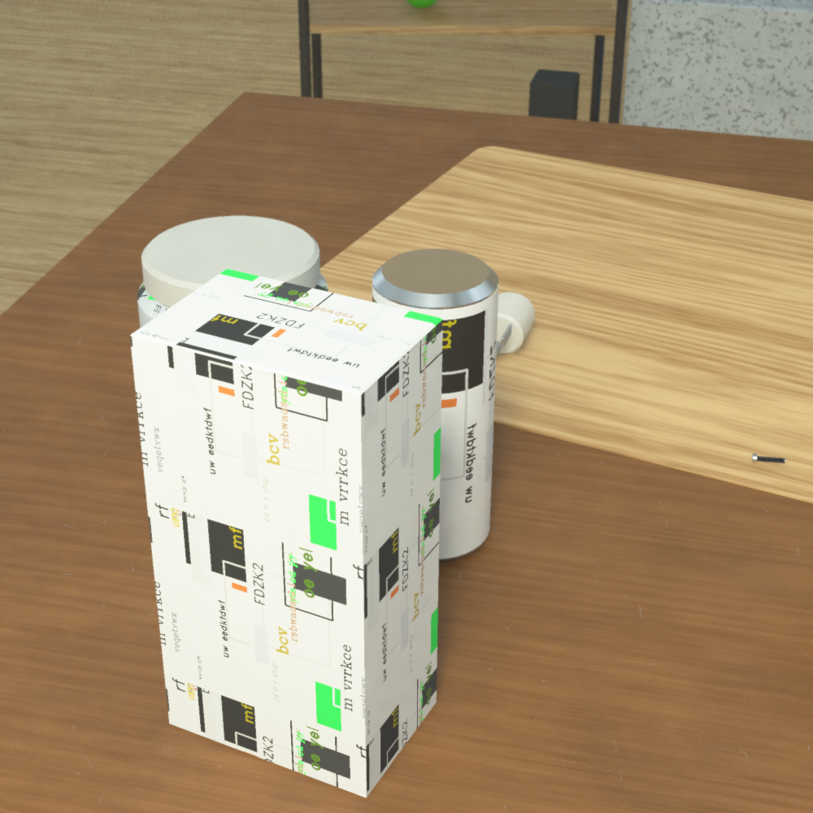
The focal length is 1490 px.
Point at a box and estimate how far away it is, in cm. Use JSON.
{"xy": [294, 519], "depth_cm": 49.8}
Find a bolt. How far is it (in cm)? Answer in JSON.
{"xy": [767, 459], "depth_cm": 74.2}
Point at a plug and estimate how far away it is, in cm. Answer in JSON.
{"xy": [513, 322], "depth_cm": 82.8}
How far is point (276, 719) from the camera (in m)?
0.55
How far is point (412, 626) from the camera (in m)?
0.55
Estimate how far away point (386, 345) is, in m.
0.49
